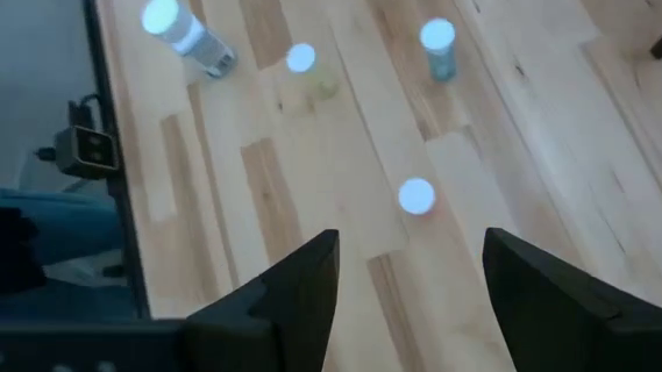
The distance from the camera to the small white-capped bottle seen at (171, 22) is thirteen inches.
